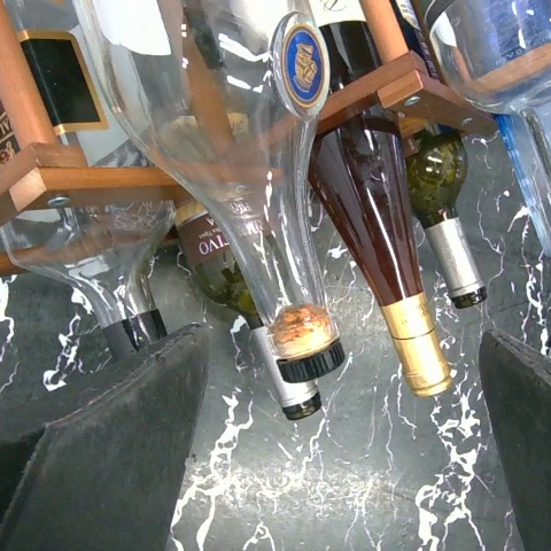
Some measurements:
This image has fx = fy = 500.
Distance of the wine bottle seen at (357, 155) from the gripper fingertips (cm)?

About 16.2 centimetres.

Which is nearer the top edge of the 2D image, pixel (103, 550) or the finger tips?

The finger tips.

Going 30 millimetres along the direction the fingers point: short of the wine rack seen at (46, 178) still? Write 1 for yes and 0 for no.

1

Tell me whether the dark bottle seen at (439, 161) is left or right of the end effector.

Right.

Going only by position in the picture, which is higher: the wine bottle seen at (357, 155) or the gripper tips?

The wine bottle seen at (357, 155).

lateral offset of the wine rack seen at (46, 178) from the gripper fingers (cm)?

Left 10.1 centimetres.

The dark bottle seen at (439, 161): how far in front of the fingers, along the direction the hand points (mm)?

About 223 millimetres.

